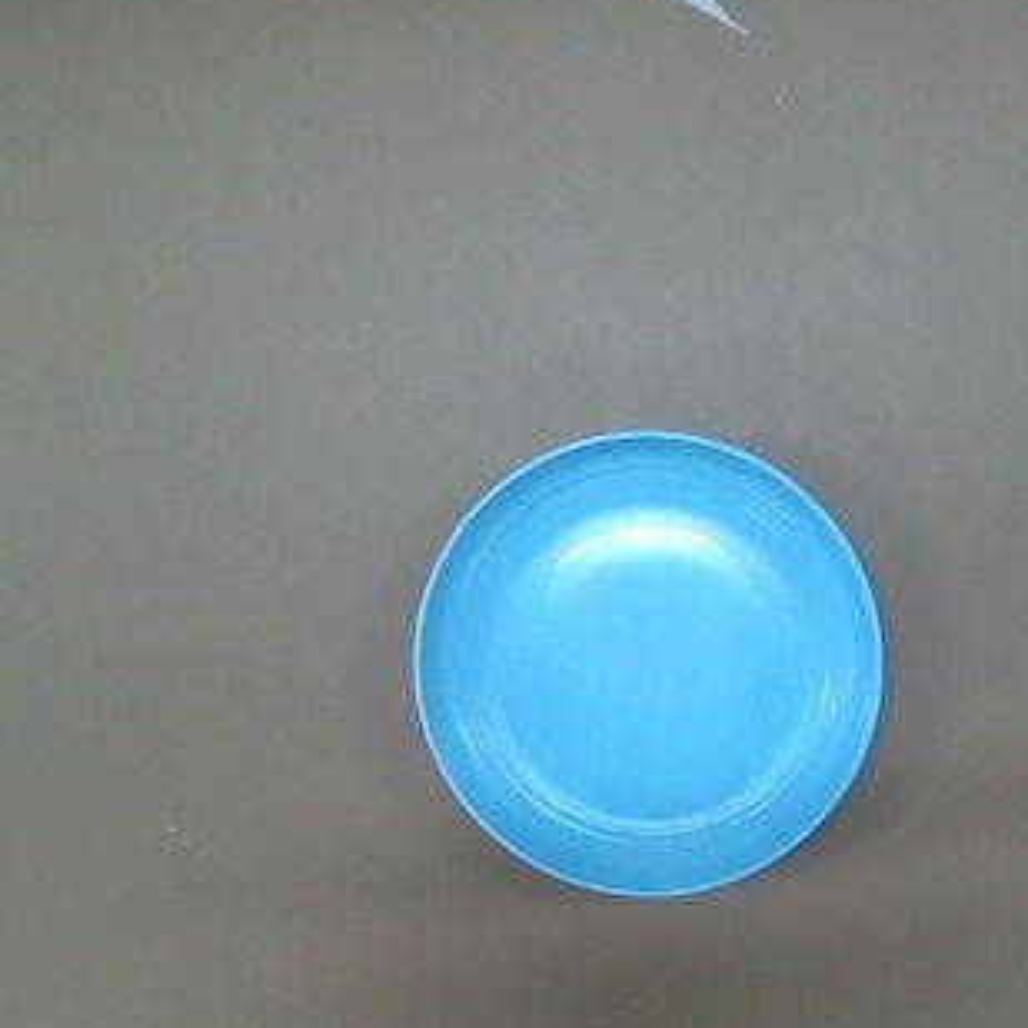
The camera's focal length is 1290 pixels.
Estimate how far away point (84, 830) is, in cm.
58.4
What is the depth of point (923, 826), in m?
0.570
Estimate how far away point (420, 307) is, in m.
0.557
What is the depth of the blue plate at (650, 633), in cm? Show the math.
Physical size: about 19.5 cm
Edge pixels: (417, 663), (879, 663)
Size in pixels = 879 - 417 = 462 px
Depth = focal length * physical size / size in pixels = 1290 * 19.5 / 462 = 54.4 cm
